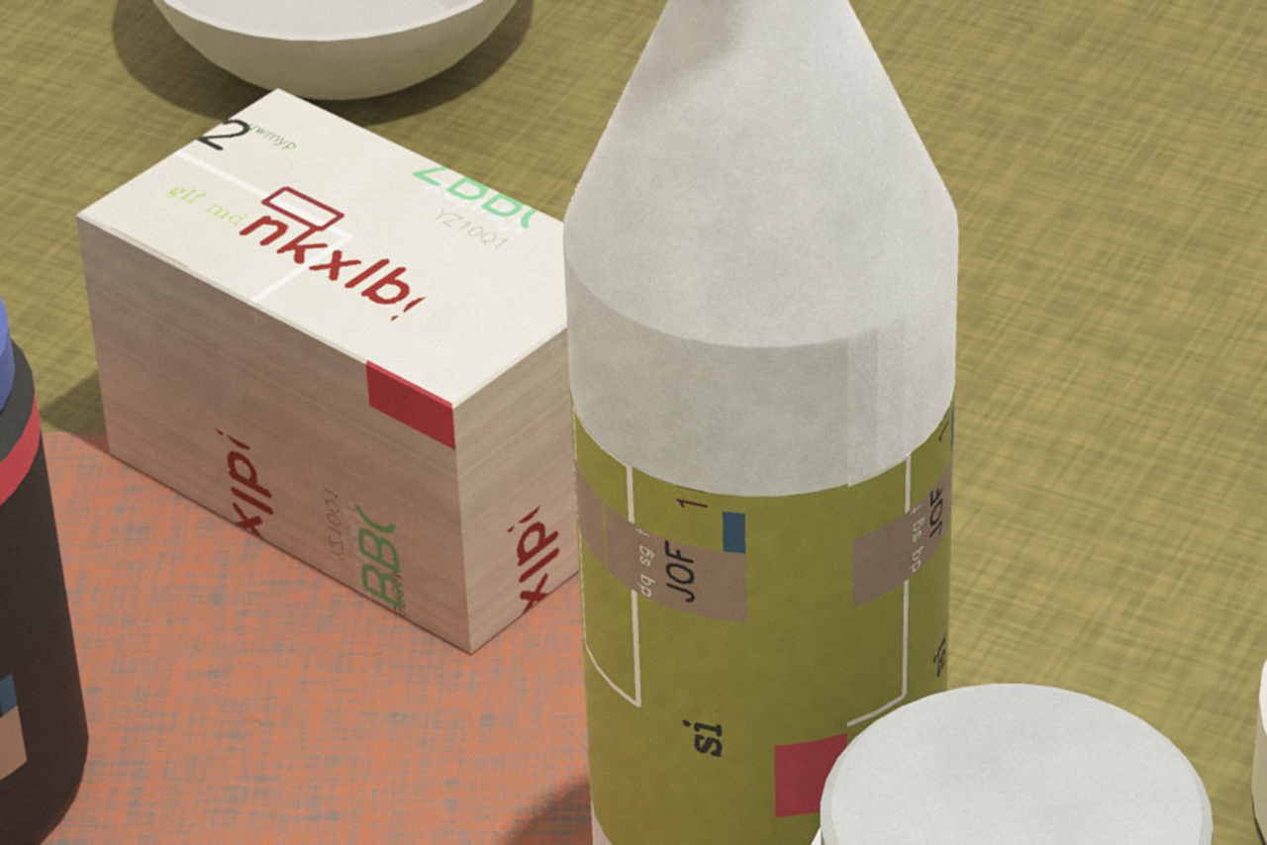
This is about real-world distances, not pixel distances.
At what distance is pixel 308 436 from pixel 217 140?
3.49 inches

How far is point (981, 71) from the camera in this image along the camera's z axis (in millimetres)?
1138

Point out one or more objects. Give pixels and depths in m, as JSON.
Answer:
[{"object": "box", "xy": [344, 360], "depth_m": 0.916}]

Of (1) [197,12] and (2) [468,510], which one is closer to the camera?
(2) [468,510]

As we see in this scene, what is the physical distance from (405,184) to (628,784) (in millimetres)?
209

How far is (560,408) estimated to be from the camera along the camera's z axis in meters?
0.932

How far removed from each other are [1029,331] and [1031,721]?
311 mm

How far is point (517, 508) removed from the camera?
3.064 ft

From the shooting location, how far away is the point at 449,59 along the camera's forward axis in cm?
111.6

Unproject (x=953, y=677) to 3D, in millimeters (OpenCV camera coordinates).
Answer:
(76, 60, 934)

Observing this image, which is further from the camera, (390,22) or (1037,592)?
(390,22)

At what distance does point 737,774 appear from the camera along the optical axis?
796mm

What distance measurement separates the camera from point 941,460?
0.774 metres

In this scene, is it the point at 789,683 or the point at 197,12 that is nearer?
the point at 789,683

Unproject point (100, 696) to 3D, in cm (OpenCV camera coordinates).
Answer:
(-12.6, 6.5, 93.6)

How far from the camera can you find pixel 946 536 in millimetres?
792

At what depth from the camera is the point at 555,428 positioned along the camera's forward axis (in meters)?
0.934

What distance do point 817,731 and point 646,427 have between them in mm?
80
